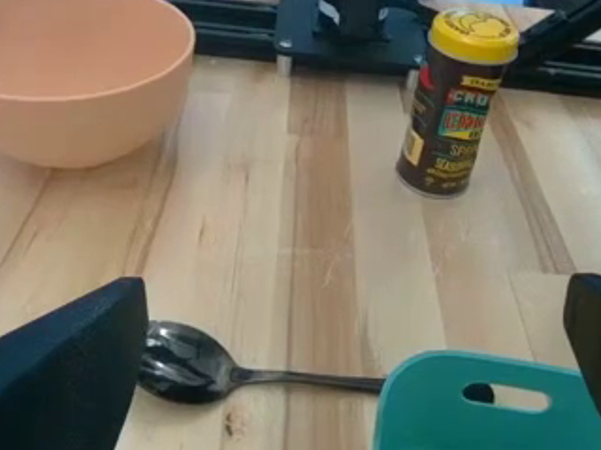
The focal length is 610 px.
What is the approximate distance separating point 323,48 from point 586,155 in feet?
0.71

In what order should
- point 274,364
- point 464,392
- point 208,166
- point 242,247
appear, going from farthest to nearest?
point 208,166 → point 242,247 → point 274,364 → point 464,392

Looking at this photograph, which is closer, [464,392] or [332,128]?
[464,392]

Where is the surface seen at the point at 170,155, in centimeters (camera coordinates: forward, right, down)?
(39.6, -8.4, -4.6)

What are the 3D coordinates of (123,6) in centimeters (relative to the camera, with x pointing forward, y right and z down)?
(39.8, -11.7, -14.4)

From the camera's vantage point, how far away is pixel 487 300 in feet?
1.09

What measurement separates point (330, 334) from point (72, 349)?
0.23 meters

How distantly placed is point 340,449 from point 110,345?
19.1 cm

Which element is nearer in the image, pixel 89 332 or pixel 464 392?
pixel 89 332

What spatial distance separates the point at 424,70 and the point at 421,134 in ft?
0.13

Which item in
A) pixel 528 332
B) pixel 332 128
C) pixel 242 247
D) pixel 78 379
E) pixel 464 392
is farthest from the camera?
pixel 332 128

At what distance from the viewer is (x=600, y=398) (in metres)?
0.10

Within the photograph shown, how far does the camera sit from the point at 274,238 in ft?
1.15

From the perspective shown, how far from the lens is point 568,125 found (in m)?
0.47

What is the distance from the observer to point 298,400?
27.5 centimetres

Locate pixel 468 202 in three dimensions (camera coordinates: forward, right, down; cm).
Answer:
(39.2, 10.8, -1.5)

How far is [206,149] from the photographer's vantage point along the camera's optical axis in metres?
0.41

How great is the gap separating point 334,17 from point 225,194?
199 millimetres

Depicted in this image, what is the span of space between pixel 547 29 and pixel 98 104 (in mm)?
358

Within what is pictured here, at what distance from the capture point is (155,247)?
1.098 feet

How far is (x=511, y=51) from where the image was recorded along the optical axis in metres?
0.33

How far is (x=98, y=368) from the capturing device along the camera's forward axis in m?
0.09

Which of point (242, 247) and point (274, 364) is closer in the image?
point (274, 364)
